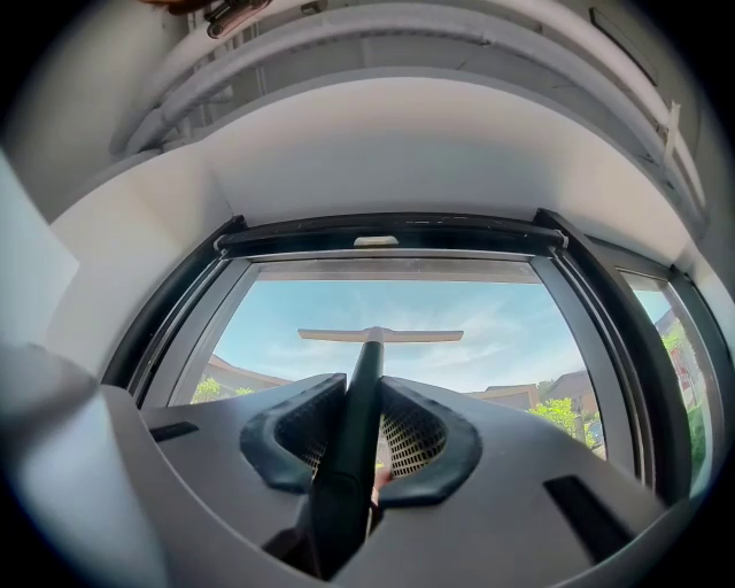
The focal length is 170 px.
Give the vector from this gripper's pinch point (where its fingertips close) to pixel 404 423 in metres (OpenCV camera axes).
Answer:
(0.027, 0.014, -0.032)

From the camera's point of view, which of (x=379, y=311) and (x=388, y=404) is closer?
(x=388, y=404)

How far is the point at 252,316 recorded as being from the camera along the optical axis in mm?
342

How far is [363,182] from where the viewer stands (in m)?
0.37

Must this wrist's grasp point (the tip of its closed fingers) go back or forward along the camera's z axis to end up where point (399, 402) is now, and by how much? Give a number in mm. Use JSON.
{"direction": "back", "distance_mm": 26}

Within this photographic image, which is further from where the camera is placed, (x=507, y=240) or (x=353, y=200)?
(x=353, y=200)

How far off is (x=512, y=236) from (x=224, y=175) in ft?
2.36

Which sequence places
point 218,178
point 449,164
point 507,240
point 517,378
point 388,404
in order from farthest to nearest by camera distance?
point 218,178 > point 449,164 > point 507,240 > point 517,378 > point 388,404

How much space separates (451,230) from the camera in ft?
0.93

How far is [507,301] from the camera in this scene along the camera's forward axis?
0.29 meters

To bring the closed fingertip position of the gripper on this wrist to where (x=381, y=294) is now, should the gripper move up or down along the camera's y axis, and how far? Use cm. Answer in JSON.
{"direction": "up", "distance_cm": 4.6}

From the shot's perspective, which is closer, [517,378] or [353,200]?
[517,378]

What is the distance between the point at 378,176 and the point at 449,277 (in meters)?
0.28

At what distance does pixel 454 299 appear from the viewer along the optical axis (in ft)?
1.03

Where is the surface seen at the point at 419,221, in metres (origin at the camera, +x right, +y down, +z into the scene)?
(0.100, -0.127, 0.294)

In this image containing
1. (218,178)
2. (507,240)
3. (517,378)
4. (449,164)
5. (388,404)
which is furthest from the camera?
(218,178)

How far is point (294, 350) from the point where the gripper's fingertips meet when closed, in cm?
21.8

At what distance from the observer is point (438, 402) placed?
2.58 inches

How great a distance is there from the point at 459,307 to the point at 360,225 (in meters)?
0.24

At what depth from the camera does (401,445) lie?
0.245 ft

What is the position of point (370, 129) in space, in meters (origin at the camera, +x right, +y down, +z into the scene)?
(0.012, -0.331, 0.278)

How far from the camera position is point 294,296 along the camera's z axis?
14.40 inches

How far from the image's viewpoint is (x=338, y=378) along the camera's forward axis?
0.314 ft

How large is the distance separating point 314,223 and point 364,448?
35.8 cm

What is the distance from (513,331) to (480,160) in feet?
1.19

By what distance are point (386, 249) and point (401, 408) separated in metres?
0.27

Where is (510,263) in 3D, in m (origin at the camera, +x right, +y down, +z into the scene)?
(0.364, -0.069, 0.357)
